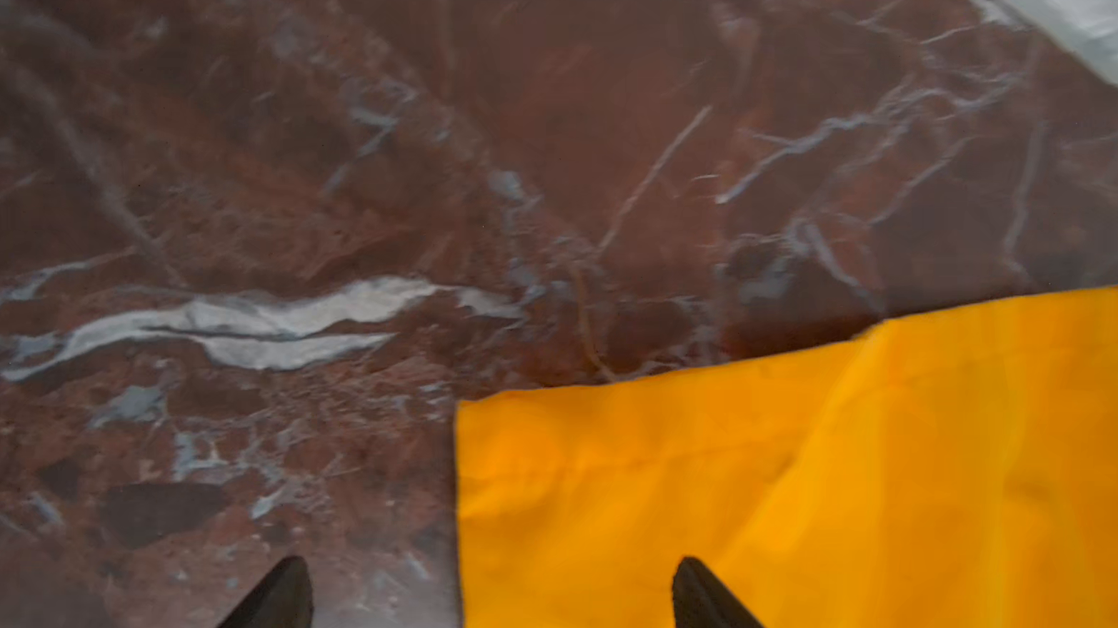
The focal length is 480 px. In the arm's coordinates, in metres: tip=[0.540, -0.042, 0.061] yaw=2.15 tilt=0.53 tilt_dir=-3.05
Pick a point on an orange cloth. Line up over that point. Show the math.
Orange cloth: pixel (926, 486)
Where the gripper would land: (450, 504)
Gap right in the image ≈ 0.174 m
Gap up in the image ≈ -0.008 m, after correcting for the viewing angle (in raw pixels, the point is above the landing spot)
Image right, in the arm's axes = (cos(yaw), sin(yaw)) = (cos(2.15), sin(2.15)) = (-0.547, 0.837)
Image up, in the arm's axes = (-sin(yaw), cos(yaw)) = (-0.837, -0.547)
Move = gap right × image right + gap up × image up = 0.174 × (-0.547, 0.837) + (-0.008) × (-0.837, -0.547) = (-0.088, 0.150) m
New position = tip + move = (0.540, -0.042) + (-0.088, 0.150) = (0.452, 0.108) m
Distance to move = √((-0.088)² + 0.150²) = 0.174 m
Lined up before moving (within 0.02 m)? 0.174 ≥ 0.02, so no
